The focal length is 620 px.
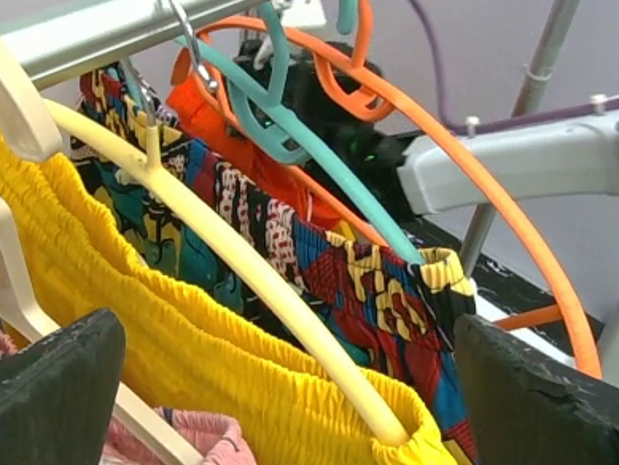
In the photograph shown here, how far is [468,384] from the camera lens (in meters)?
0.139

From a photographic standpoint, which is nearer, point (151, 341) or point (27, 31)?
point (27, 31)

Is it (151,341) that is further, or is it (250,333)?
(151,341)

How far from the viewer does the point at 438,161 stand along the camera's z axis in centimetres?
49.5

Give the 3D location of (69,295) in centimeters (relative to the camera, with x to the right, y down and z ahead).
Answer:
(-13.4, 3.5, 34.1)

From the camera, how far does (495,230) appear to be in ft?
3.056

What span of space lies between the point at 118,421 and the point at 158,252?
0.228 meters

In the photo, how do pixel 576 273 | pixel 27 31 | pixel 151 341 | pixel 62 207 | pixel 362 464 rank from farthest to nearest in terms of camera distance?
pixel 576 273
pixel 62 207
pixel 151 341
pixel 362 464
pixel 27 31

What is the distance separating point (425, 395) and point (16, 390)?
20.3 cm

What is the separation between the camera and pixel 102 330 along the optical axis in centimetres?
12.8

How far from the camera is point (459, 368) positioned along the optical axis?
0.148 meters

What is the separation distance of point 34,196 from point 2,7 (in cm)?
51.7

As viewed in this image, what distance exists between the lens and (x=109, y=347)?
0.437 feet

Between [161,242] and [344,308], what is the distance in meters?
0.177

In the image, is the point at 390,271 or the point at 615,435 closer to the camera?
the point at 615,435

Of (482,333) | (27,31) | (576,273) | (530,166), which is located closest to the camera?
(482,333)

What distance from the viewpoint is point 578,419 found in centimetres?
8.8

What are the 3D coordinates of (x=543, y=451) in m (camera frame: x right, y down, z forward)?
(0.038, 0.035, 0.100)

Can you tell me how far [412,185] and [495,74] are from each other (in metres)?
0.401

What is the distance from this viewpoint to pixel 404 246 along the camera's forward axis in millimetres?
262

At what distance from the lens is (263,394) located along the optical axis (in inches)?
10.20

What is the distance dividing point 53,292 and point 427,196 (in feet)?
0.980

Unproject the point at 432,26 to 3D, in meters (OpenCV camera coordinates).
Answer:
(0.168, -0.283, 0.857)
